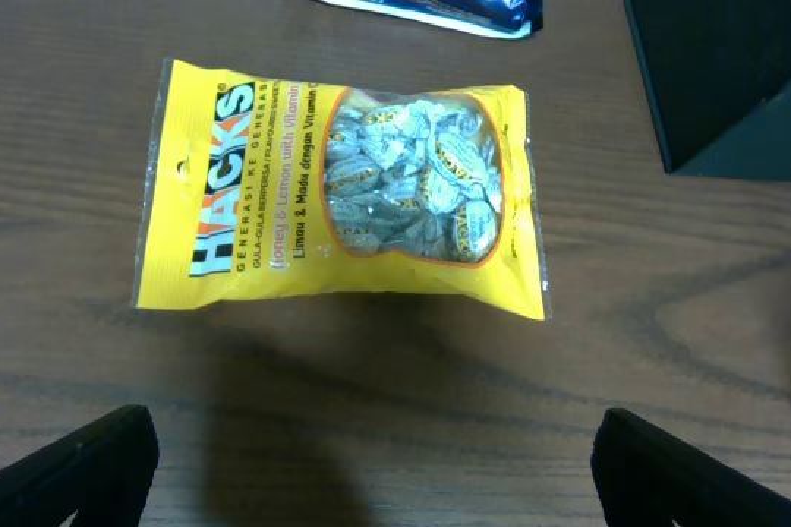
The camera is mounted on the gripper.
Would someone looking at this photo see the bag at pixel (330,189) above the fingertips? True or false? True
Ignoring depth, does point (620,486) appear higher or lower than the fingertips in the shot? Lower
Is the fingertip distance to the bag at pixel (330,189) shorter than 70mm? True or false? False
